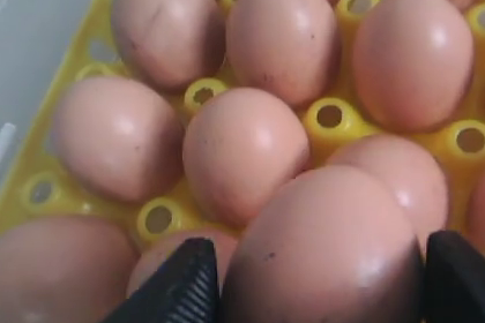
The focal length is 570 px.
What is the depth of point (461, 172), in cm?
17.8
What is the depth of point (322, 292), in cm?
9.8
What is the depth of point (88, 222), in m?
0.190
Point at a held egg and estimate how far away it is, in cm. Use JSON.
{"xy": [320, 293], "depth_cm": 9.8}
